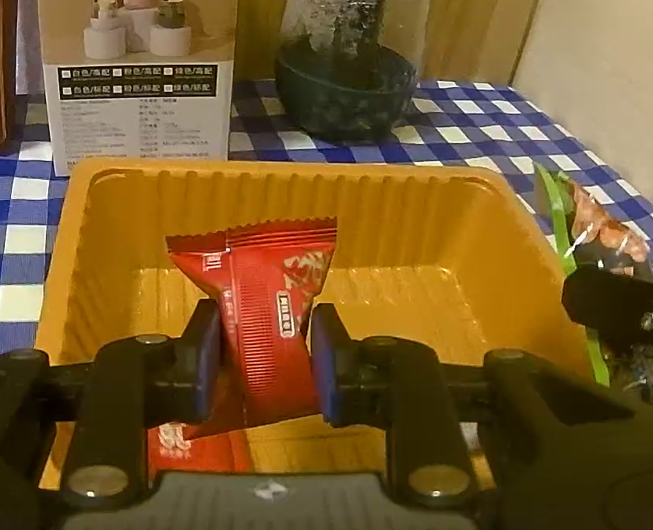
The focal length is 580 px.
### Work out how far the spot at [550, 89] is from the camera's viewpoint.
0.643 metres.

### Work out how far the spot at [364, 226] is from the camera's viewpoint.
0.372 metres.

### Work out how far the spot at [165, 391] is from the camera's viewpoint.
0.097 metres.

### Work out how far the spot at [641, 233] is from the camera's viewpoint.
0.492 metres.

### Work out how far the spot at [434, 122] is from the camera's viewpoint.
0.567 metres.

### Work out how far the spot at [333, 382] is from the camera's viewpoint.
0.103 metres.

